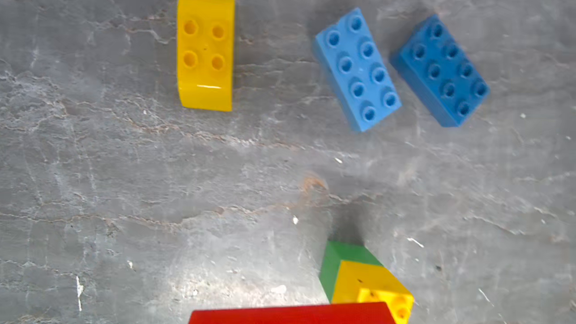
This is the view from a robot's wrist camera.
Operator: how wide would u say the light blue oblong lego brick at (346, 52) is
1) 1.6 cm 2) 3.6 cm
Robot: 2
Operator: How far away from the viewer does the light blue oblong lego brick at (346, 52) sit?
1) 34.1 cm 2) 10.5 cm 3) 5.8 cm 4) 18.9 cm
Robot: 4
